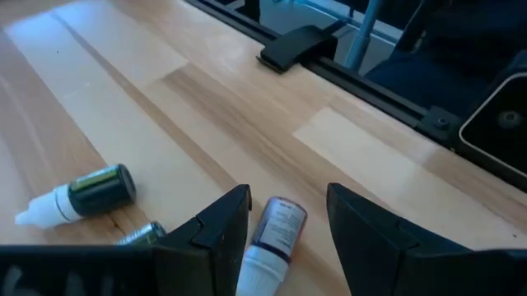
**Question:** For the fingertips to meet the small purple-labelled dropper bottle at x=276, y=234, what sideways, vertical and forward/back shift is required? Answer in a sentence.
**Answer:** From the current fingertip position, the small purple-labelled dropper bottle at x=276, y=234 is reached by moving 1 cm to the left, 1 cm down and 1 cm back.

